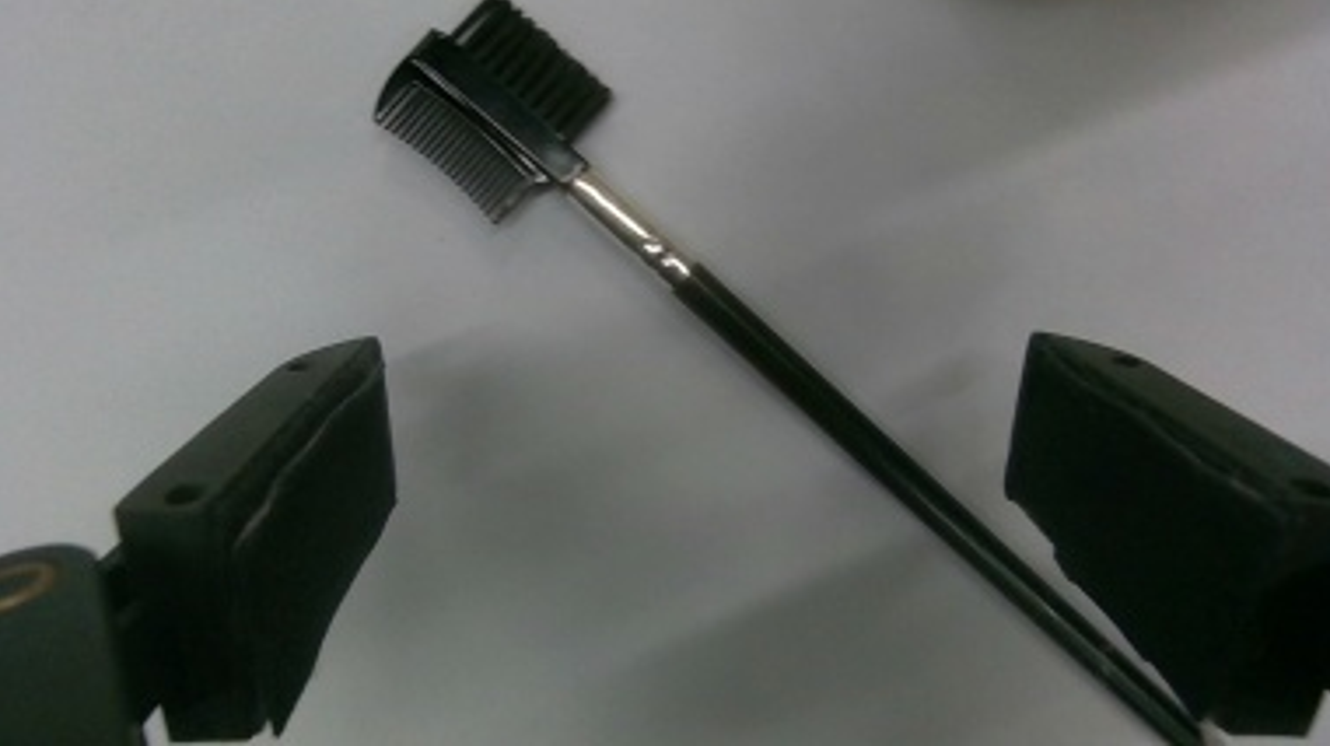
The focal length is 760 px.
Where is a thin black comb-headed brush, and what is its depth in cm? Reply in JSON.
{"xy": [488, 99], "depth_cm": 10.8}
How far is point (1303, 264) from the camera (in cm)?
11.5
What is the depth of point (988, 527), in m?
0.117
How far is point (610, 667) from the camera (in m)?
0.118
